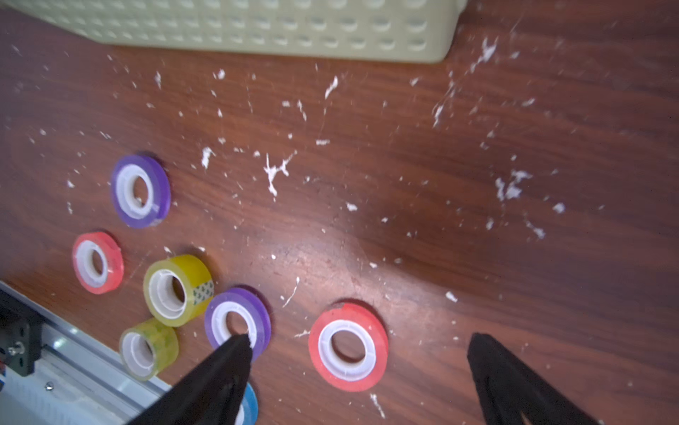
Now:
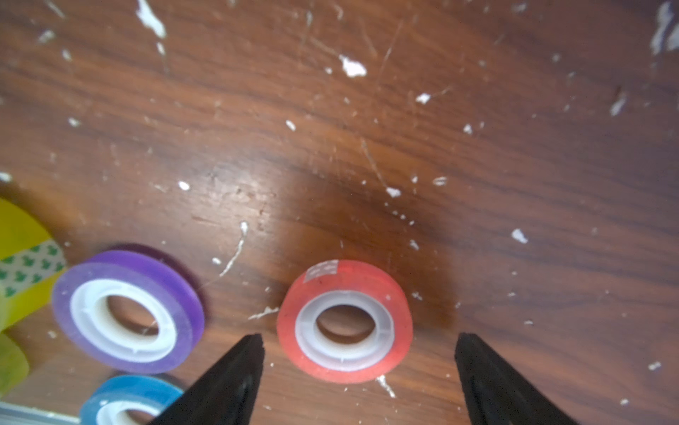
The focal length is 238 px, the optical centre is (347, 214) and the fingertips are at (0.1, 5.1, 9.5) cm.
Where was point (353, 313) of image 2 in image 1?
[354, 340]
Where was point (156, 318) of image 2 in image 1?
[248, 327]
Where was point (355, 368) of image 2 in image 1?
[353, 379]
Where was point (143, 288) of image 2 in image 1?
[246, 309]
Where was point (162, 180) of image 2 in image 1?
[264, 253]
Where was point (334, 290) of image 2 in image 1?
[340, 320]
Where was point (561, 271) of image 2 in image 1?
[487, 324]
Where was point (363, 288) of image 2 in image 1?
[356, 319]
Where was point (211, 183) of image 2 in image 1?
[285, 256]
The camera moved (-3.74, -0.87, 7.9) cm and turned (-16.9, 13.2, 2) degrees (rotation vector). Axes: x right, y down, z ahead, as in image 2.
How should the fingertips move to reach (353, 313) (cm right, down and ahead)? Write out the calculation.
Same point in image 1: (354, 340)
Lens distortion: small, but non-square pixels can throw off triangulation
Depth by eye ≈ 10.4 cm
Right of the camera ≈ 0.3 cm
Down from the camera ≈ 4.0 cm
Offset = (right, down, depth) − fingertips = (0.3, 4.0, 10.4) − (0.1, 5.1, 9.5) = (0.2, -1.1, 0.9) cm
If I closed now, would that point be between the fingertips? maybe
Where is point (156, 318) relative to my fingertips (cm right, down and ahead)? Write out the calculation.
Same point in image 1: (248, 327)
Lens distortion: small
Corrected for the turn = (248, 327) rotated by (16.9, -13.2, -2) degrees = (193, 262)
Parallax in y = 262 − 318 = -56 px
Pixels from centre = 262 − 214 = 48 px
Depth = (focal length × move down − pixels from centre × move ahead) ÷ parallax = (238 × (-0.87) − 48 × 7.9) ÷ (-56) = (-207.06 − 379.2) ÷ (-56) = -586.26 ÷ (-56) = 10.5 cm
Right of the camera ≈ -8.5 cm
Down from the camera ≈ 4.3 cm
Offset = (right, down, depth) − fingertips = (-8.5, 4.3, 10.5) − (0.1, 5.1, 9.5) = (-8.6, -0.8, 1.0) cm
If I closed now, would that point be between the fingertips? no
